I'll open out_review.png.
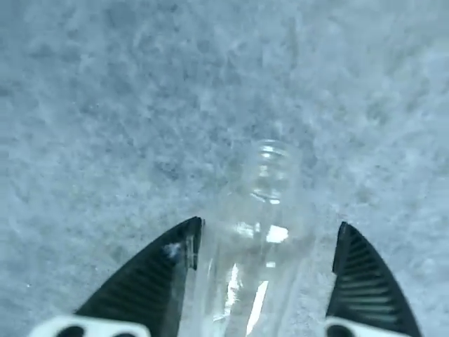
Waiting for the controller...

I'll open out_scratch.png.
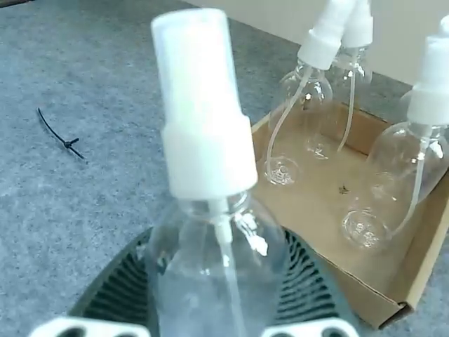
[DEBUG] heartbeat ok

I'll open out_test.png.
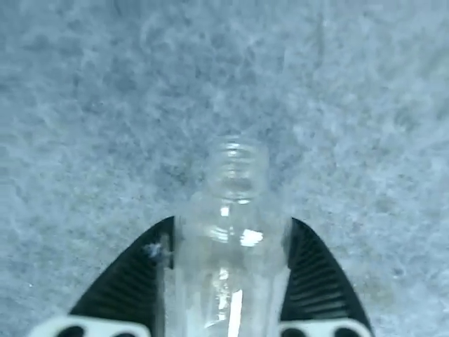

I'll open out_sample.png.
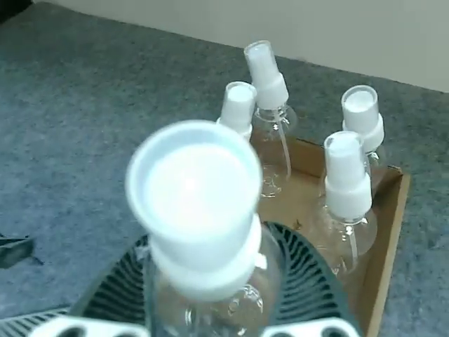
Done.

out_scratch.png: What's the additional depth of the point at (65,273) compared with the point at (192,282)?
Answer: 4.6 inches
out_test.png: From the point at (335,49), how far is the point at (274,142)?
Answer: 1.4 inches
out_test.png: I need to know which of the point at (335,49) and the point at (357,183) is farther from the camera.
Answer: The point at (357,183)
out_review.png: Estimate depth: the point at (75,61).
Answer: 4.6 inches
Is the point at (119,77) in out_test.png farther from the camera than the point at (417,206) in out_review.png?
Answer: No
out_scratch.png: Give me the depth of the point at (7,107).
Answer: 13.1 inches
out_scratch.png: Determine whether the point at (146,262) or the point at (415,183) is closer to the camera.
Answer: The point at (146,262)
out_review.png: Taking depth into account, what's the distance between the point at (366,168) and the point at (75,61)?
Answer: 4.6 inches
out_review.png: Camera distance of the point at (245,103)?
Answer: 4.6 inches
